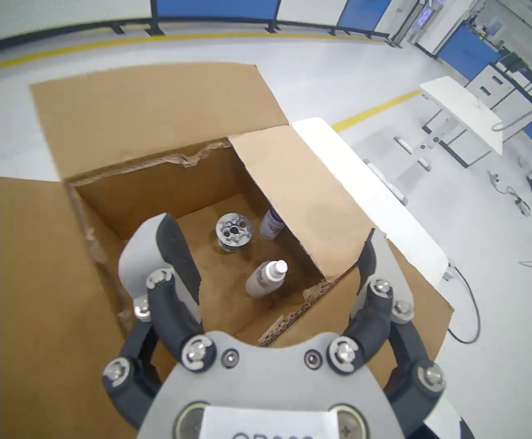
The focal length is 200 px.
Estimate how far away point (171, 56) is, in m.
1.56
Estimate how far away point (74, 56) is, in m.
1.26
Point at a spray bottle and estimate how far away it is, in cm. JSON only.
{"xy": [267, 277], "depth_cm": 24.4}
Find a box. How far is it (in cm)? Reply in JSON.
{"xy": [146, 124], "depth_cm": 22.9}
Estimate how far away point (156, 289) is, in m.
0.08
